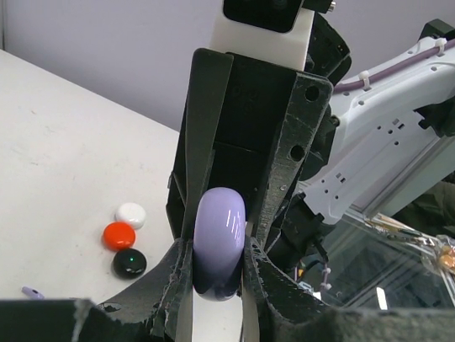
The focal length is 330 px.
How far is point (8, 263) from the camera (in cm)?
42.6
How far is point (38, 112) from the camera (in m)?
0.654
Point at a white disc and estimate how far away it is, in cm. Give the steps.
Position in the image: (131, 214)
Edges: (117, 208), (145, 221)
Size in the image = √((145 − 117)² + (221 − 208)²) = 31 px
True size ≈ 4.9 cm
Depth = focal length × true size ÷ size in the image = 330 × 4.9 ÷ 31 = 52.2 cm
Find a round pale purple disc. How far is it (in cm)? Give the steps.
Position in the image: (219, 227)
Edges: (215, 300), (222, 188)
Size in the image = √((222 − 215)² + (300 − 188)²) = 112 px
True size ≈ 4.5 cm
Depth = focal length × true size ÷ size in the image = 330 × 4.5 ÷ 112 = 13.3 cm
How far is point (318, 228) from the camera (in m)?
0.517
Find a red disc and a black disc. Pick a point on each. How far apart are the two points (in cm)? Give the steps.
Red disc: at (119, 235), depth ≈ 49.9 cm
Black disc: at (129, 263), depth ≈ 47.3 cm
Offset in the image plane ≈ 4.4 cm
Depth offset = 49.9 − 47.3 = 2.6 cm
Distance = √(offset in the image plane² + depth offset²) = √(4.4² + 2.6²) = 5.1 cm
